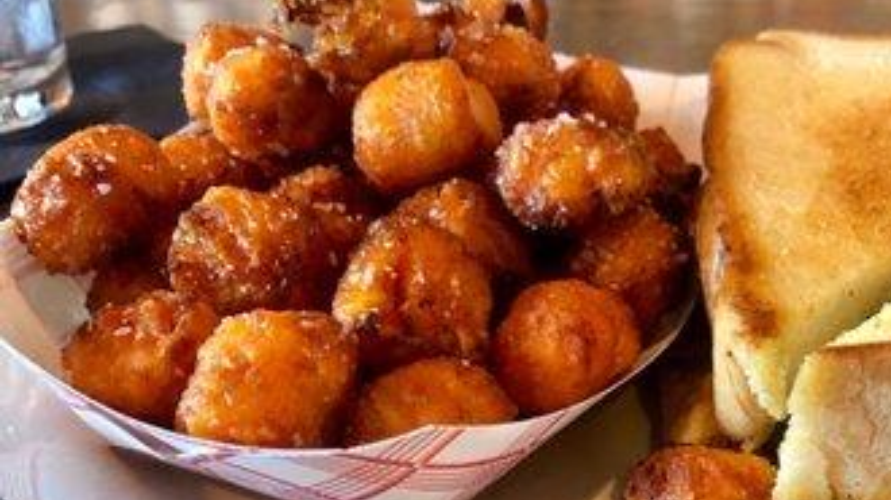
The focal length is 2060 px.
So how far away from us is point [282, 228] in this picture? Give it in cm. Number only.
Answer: 38.1
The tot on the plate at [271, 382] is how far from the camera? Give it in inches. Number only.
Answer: 14.0
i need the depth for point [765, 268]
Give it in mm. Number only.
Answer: 395
